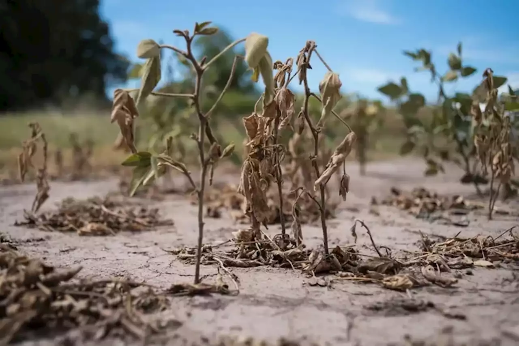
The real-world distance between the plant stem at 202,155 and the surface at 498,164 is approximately 22 inches.
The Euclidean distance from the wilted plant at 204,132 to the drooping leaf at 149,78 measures 4 inches.
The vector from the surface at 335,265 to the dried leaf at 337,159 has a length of 6 inches.
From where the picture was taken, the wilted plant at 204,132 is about 36 inches away.
